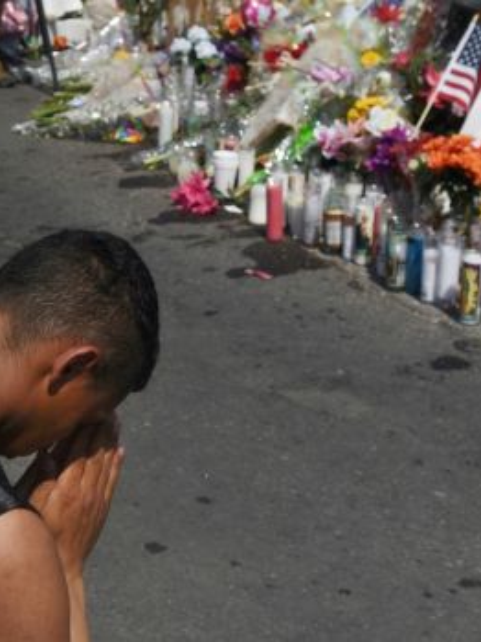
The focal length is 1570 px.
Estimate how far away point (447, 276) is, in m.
6.95
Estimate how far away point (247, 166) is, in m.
8.51
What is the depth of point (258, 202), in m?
8.14
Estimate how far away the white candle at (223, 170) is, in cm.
851.6
